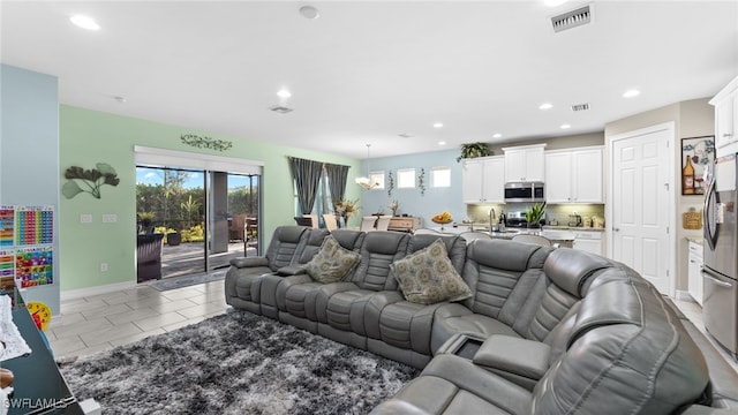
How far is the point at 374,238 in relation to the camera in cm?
345

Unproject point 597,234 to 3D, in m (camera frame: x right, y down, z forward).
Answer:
(3.99, 0.47, 5.54)

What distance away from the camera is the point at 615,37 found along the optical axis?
8.54ft

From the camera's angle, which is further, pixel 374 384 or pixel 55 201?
pixel 55 201

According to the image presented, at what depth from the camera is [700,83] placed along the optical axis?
11.7 ft

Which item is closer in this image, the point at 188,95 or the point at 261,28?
the point at 261,28

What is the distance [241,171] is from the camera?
6387 mm

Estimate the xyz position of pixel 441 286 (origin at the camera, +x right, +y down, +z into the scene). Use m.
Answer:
(0.60, 0.65, 2.62)

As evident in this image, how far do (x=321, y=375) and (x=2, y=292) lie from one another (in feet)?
7.23

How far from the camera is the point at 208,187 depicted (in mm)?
5852

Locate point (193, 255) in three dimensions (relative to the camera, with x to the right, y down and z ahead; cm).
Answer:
(-321, 87, 579)

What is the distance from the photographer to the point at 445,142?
269 inches

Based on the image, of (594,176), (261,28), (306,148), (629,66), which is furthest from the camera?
(306,148)

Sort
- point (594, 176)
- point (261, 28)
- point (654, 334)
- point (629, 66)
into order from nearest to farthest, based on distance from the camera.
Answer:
point (654, 334) < point (261, 28) < point (629, 66) < point (594, 176)

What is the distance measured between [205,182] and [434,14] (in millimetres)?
5035

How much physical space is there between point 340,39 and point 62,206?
4.48 metres

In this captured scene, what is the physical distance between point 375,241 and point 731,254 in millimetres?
3107

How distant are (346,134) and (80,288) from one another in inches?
185

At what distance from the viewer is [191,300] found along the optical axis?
14.1 feet

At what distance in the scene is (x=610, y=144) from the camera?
17.0 ft

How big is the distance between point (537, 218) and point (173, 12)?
20.9 ft

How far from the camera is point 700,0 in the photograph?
2.16 m

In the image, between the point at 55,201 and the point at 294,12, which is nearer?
the point at 294,12
